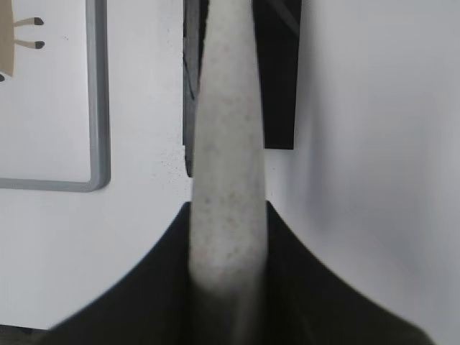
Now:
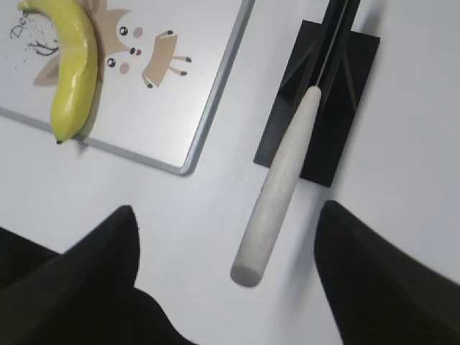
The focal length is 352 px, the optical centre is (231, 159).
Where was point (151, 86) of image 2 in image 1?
[2, 78]
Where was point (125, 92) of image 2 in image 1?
out of view
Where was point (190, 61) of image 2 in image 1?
[42, 23]
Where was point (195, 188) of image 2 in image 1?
[120, 199]
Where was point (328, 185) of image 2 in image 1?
[292, 147]
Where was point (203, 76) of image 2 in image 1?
[68, 41]
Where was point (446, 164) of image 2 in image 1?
[439, 73]
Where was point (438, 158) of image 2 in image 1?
[426, 67]
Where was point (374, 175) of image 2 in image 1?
[345, 115]
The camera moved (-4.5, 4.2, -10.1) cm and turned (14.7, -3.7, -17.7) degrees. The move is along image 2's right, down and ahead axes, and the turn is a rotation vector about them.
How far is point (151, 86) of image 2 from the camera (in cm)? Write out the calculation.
Same point in image 1: (2, 78)
Lens distortion: small
With the camera's turn undone = (2, 78) rotated by (-14.7, 3.7, 17.7) degrees = (61, 113)
Parallax in x = 61 - 151 = -90 px
Pixels from centre = 61 - 231 = -170 px
Depth = (focal length * move right - pixels from centre * move ahead) / parallax = (352 * (-4.5) - (-170) * (-10.1)) / (-90) = (-1584 - 1717) / (-90) = -3301 / (-90) = 36.7 cm
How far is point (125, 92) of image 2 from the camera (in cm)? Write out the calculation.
Same point in image 1: out of view, so can't triangulate
Depth: about 37.6 cm
